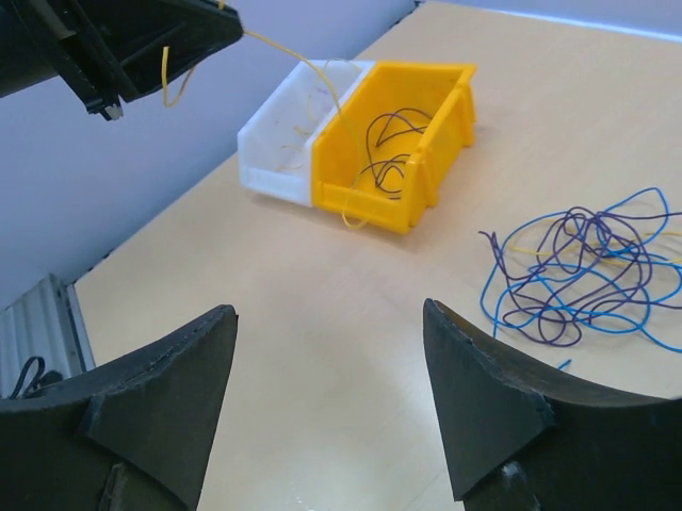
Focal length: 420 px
1. Is the width of the yellow bin at (434,89) greater than 8 cm? Yes or no?
Yes.
2. Left or right: which way does the white plastic bin at (275,141) travel to reach the yellow bin at (434,89) in this shot?
right
